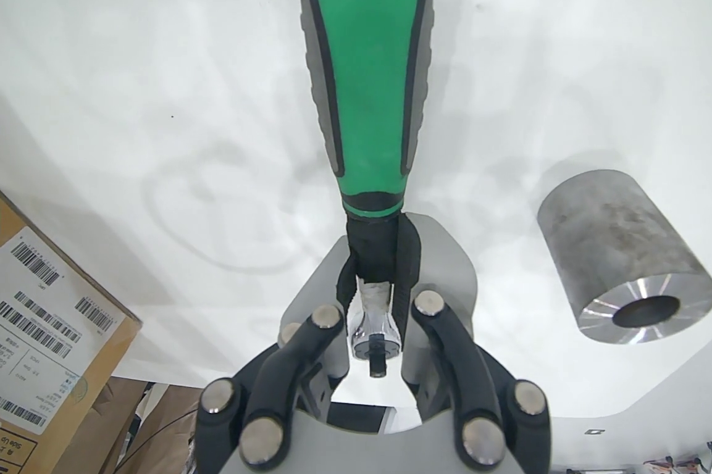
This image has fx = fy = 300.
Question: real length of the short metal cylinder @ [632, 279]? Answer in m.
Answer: 0.063 meters

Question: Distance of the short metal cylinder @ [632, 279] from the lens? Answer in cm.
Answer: 7.9 centimeters

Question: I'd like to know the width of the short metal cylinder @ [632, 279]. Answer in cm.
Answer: 3.9 centimeters

